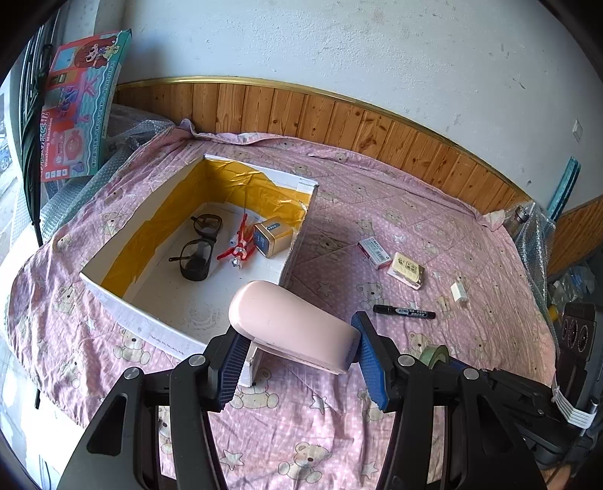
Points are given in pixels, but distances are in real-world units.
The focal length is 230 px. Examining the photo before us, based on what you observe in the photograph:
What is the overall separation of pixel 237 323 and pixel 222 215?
384 mm

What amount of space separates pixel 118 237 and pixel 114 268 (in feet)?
0.14

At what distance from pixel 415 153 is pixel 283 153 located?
432 mm

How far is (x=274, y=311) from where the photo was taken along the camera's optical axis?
0.09m

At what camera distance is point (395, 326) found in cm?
35.6

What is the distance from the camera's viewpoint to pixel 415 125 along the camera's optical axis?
22.90 inches

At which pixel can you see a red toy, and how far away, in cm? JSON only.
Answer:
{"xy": [239, 245], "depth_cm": 37.9}

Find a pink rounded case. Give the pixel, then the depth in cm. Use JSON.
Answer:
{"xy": [290, 321], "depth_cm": 9.2}

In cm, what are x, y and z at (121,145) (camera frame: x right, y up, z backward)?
(-54.8, 33.5, -48.6)

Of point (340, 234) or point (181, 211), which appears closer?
point (181, 211)

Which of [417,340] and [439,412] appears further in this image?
[417,340]

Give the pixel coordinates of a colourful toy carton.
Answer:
[75,104]

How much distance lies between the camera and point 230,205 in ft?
1.46

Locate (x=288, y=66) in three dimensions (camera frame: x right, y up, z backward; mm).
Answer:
(-35, 545, -504)

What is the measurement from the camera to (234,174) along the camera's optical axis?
393 millimetres

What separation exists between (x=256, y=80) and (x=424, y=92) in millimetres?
507

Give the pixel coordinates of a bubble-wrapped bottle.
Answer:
(527, 222)

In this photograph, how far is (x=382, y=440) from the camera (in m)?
0.22

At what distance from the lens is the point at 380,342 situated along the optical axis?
0.287 ft

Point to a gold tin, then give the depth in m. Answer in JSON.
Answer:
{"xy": [272, 237], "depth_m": 0.372}

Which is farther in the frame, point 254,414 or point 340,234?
point 340,234

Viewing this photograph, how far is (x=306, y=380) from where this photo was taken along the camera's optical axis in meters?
0.27
